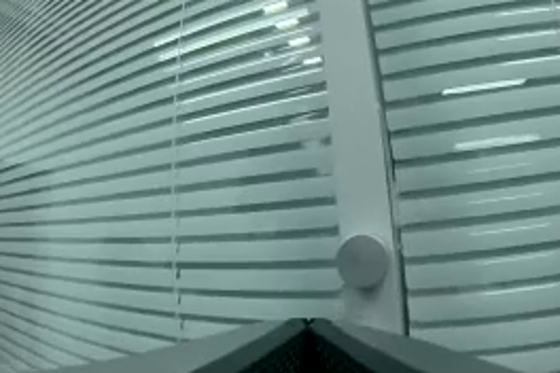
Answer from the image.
the round pale knob width across	3.0 cm.
